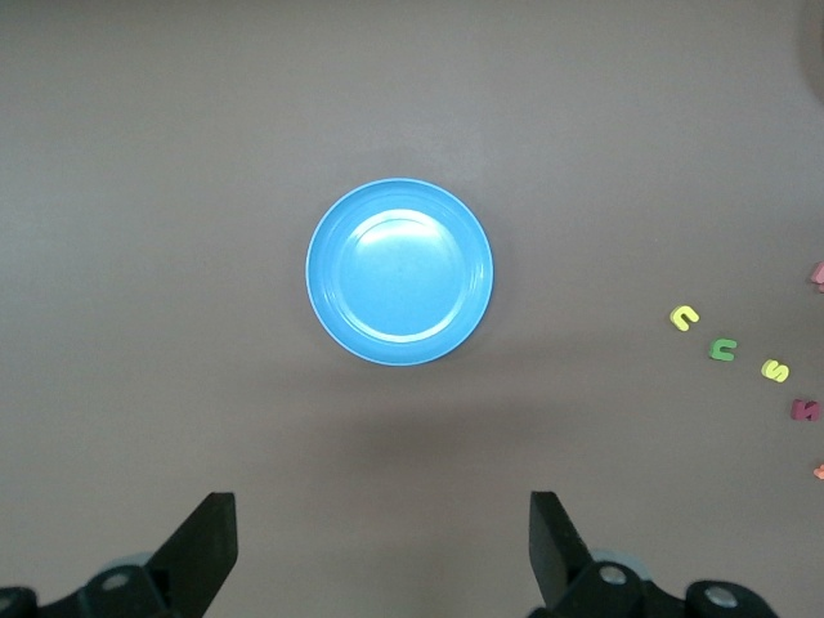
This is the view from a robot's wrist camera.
The true width of the blue plate at pixel (401,273) is 198 mm.
